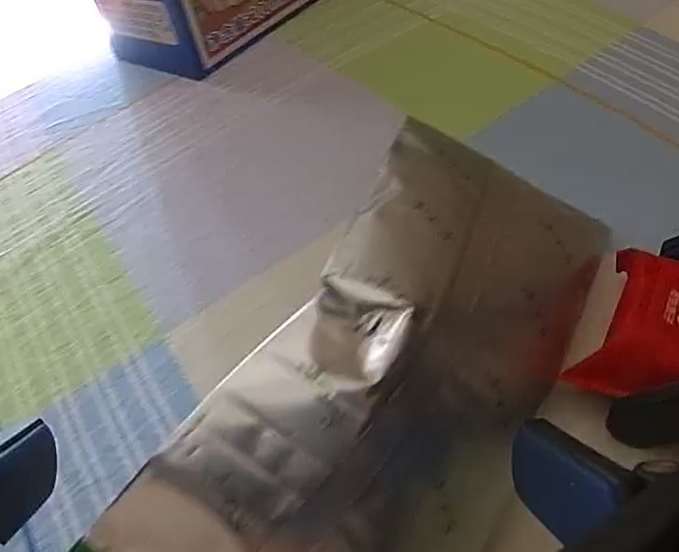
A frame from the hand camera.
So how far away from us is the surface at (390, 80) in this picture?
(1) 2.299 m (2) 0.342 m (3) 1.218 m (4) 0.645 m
2
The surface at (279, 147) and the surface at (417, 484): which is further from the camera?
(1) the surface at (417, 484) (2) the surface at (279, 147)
2
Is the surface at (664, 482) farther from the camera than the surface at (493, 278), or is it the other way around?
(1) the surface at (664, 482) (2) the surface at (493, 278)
2
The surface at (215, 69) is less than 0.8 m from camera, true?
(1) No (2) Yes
2
